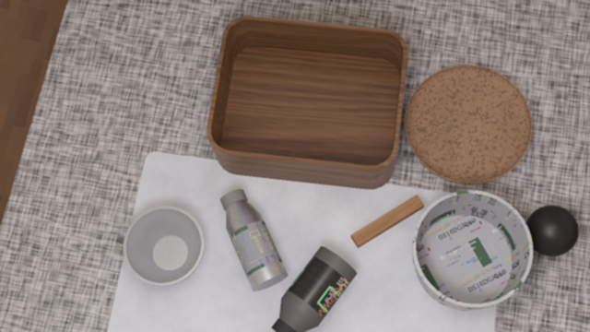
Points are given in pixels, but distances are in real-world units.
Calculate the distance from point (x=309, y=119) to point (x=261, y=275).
20.9 cm.
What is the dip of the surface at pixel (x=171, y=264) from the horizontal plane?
0°.
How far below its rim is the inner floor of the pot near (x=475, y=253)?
7.0 cm.
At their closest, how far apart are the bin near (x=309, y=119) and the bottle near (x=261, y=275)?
2.4 cm.
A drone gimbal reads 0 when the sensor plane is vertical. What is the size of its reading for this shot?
72°.
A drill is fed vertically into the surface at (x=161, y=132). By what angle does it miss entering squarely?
0°.
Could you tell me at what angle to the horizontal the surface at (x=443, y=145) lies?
0°.
